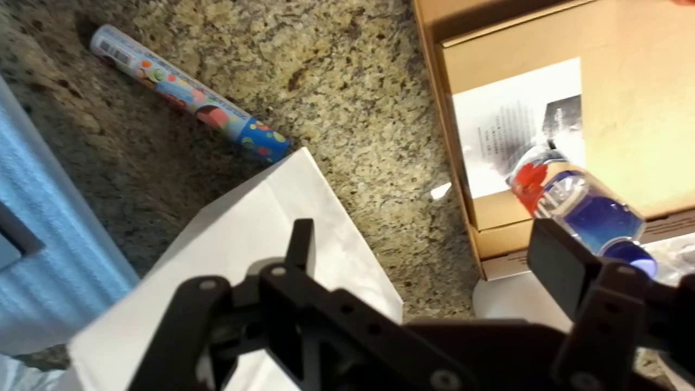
1. For this image, determine the depth of the bottle near 575,201.
35.6 cm
2. Is point 139,344 farther from the camera than point 615,189?
No
3. Find how much deeper point 656,197 is than point 5,227 in this image.
9.9 cm
4. Work out how far the bottle near 575,201 is from point 136,49.
45.3 cm
